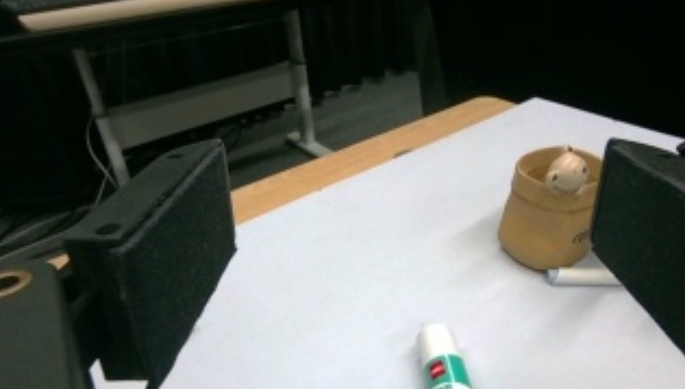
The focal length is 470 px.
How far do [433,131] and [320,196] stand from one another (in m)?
0.245

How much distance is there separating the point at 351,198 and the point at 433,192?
8.8cm

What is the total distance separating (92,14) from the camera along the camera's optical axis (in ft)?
3.932

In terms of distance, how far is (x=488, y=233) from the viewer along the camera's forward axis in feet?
1.402

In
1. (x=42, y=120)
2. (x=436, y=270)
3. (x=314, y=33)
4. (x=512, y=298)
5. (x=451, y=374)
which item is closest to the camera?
(x=451, y=374)

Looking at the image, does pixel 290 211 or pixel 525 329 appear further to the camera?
pixel 290 211

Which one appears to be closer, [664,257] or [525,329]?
[664,257]

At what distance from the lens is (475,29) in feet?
4.824

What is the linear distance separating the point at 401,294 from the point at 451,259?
0.060 metres

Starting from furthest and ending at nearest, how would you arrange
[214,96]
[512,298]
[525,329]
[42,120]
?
1. [214,96]
2. [42,120]
3. [512,298]
4. [525,329]

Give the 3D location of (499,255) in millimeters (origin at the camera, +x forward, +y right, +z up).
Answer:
(400, 136, -53)

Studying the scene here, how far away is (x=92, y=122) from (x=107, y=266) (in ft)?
6.296

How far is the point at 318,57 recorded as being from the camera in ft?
8.386

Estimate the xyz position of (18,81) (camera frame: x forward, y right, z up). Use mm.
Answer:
(1531, -998, 351)

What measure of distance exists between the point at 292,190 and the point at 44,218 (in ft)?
5.457

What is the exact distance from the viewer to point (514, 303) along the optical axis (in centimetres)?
35.0

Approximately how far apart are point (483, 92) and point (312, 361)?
140.6cm

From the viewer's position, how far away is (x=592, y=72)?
1124 mm

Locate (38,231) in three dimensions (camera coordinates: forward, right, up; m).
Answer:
(1.771, -1.082, -0.131)

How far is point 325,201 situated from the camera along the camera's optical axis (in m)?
0.503

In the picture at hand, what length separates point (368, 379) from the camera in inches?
12.10

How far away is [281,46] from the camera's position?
2337mm
